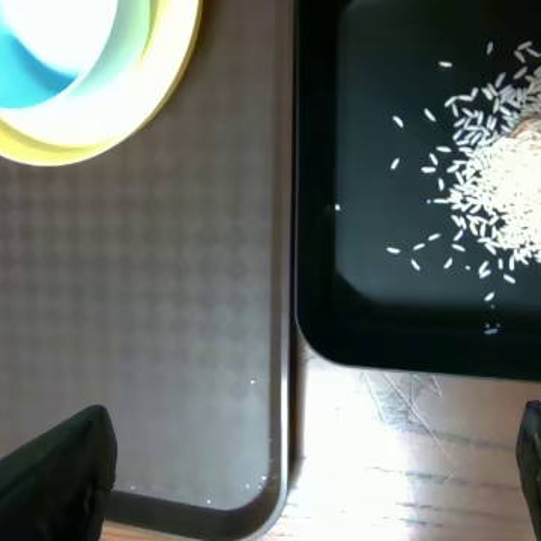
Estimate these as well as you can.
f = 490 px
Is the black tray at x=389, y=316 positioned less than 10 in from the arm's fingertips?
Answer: yes
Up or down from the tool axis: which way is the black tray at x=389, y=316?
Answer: It's down in the gripper's frame.
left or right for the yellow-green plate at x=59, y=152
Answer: I'm going with left.
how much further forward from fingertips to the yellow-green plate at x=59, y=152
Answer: Roughly 0.211 m ahead of the tips.
